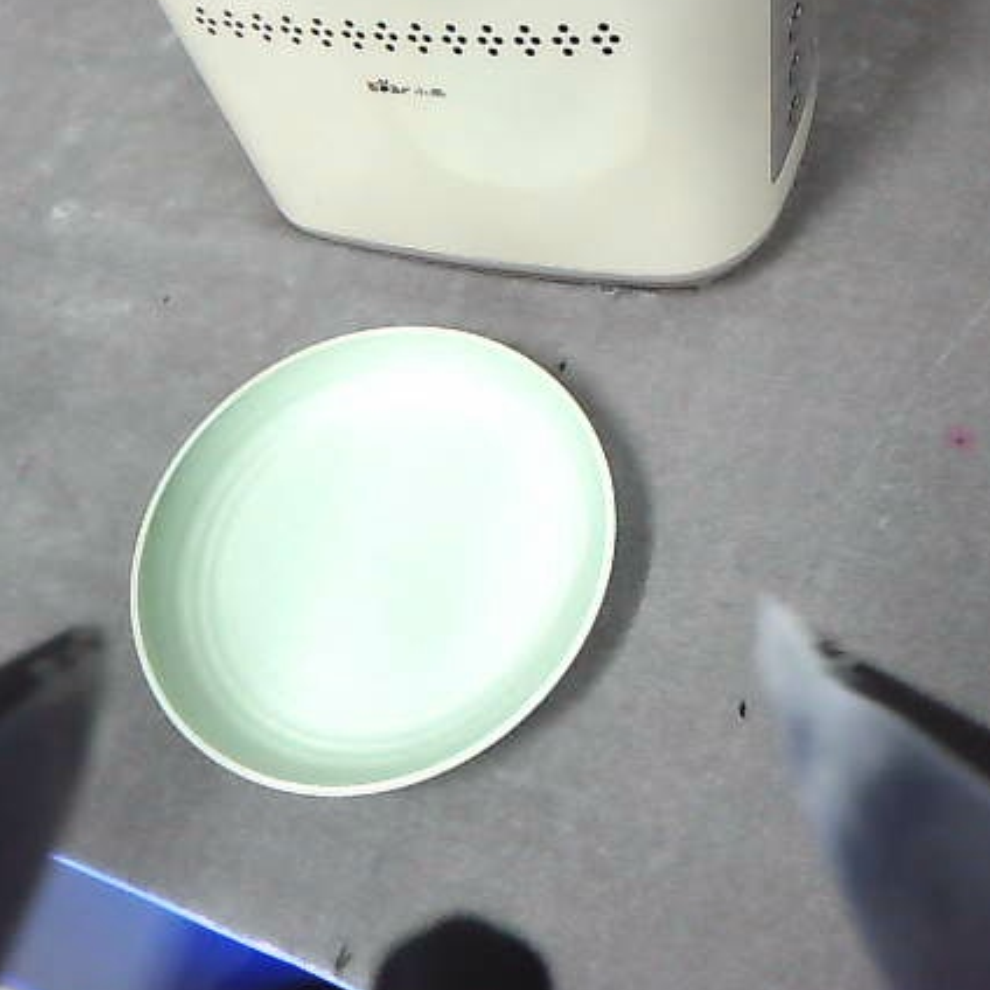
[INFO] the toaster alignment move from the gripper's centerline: 1.3 inches right; 2.3 inches up
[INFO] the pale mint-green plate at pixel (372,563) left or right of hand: Left
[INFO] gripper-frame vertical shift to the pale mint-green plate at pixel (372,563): 5.1 inches down
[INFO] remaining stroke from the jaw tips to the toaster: 10.6 inches
